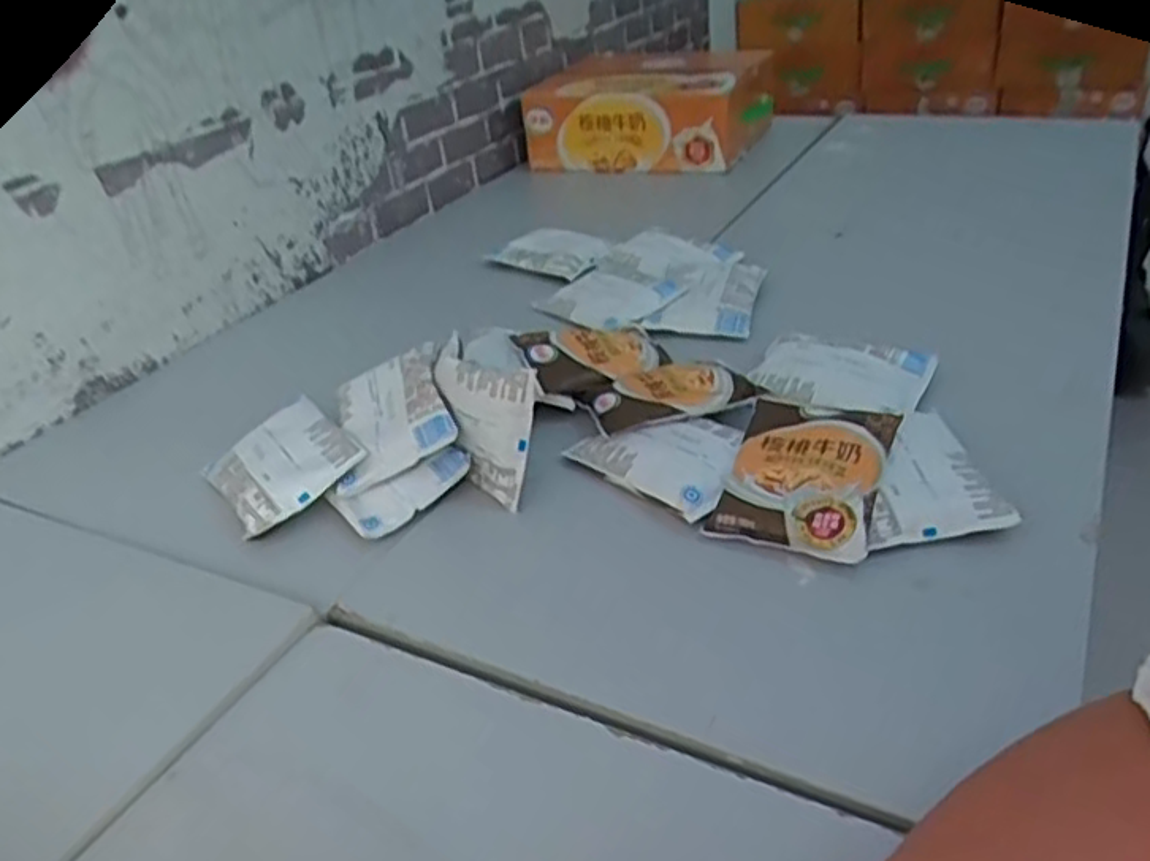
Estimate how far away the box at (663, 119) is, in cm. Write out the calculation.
Opposite edges: (521, 111), (773, 111)
Physical size ≈ 36.9 cm
Apparent size = 773 − 521 = 252 px
Focal length ≈ 880 px
Distance = focal length × physical size ÷ apparent size = 880 × 36.9 ÷ 252 = 128.9 cm
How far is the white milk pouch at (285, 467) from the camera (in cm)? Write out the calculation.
Opposite edges: (243, 536), (359, 443)
Physical size ≈ 10.9 cm
Apparent size = √((359 − 243)² + (536 − 443)²) = 149 px
Distance = focal length × physical size ÷ apparent size = 880 × 10.9 ÷ 149 = 64.4 cm
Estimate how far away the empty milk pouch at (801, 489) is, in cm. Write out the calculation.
Opposite edges: (705, 518), (868, 551)
Physical size ≈ 10.7 cm
Apparent size = √((868 − 705)² + (551 − 518)²) = 166 px
Distance = focal length × physical size ÷ apparent size = 880 × 10.7 ÷ 166 = 56.7 cm
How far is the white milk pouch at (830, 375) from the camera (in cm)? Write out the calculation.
Opposite edges: (756, 365), (928, 387)
Physical size ≈ 13.4 cm
Apparent size = √((928 − 756)² + (387 − 365)²) = 173 px
Distance = focal length × physical size ÷ apparent size = 880 × 13.4 ÷ 173 = 68.2 cm
